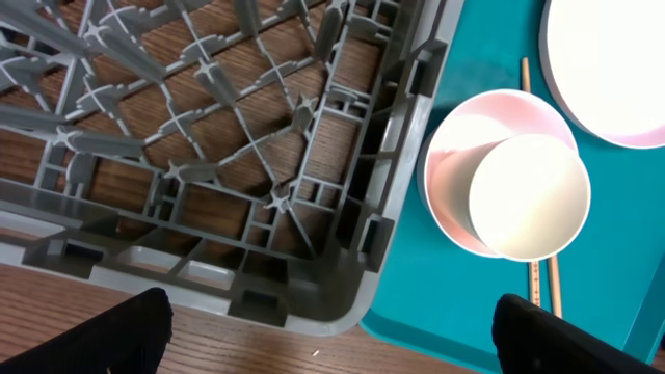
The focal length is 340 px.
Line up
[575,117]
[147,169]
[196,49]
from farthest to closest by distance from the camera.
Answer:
[575,117], [147,169], [196,49]

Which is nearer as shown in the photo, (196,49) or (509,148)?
(509,148)

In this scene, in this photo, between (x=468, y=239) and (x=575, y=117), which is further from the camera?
(x=575, y=117)

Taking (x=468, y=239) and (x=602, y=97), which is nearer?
(x=468, y=239)

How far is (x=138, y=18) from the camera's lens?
0.225 metres

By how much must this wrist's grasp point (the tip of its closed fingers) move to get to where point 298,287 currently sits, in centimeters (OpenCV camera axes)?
(-2.1, 2.8, 11.5)

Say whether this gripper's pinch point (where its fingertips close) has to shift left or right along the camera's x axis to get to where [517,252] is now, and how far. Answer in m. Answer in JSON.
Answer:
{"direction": "right", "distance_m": 0.112}

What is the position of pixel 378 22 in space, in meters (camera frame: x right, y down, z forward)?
(0.034, -0.125, 0.254)

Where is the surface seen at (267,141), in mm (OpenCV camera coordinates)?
(-48, -34, 247)

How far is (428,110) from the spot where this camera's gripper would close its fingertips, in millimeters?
117

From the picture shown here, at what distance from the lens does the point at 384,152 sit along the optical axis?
19.4 centimetres

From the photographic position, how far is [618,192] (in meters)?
0.308

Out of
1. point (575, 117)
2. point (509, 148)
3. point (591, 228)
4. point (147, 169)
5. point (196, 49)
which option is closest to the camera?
point (509, 148)

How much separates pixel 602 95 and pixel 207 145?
0.334 metres

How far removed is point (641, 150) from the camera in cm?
30.8

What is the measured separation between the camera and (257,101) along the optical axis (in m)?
0.257

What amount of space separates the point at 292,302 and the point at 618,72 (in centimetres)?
33.5

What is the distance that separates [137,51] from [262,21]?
3.50 inches

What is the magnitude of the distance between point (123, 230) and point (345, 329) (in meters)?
0.175

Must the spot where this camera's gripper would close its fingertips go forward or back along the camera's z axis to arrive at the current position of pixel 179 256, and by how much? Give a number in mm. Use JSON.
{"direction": "forward", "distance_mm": 104}

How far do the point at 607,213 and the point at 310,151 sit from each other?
28.0 centimetres

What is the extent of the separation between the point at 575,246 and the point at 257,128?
30.1 cm

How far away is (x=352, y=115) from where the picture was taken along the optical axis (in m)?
0.255

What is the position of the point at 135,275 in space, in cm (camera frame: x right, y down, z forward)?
(-9.4, 4.2, 15.9)

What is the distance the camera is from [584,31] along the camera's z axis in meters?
0.283

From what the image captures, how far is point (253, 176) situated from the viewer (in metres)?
0.259

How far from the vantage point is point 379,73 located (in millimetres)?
257
